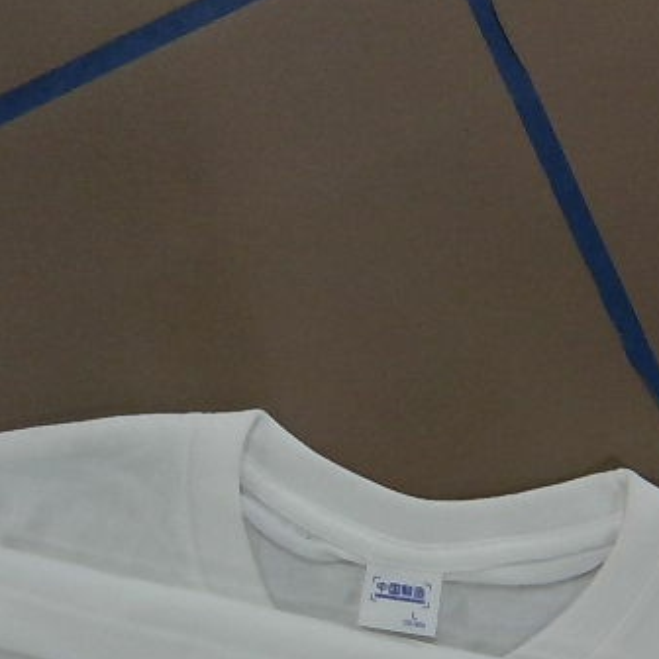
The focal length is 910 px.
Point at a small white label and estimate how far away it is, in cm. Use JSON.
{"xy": [397, 597], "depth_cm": 35.4}
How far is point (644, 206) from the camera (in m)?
0.349
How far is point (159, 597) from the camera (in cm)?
34.8
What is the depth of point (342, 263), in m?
0.346
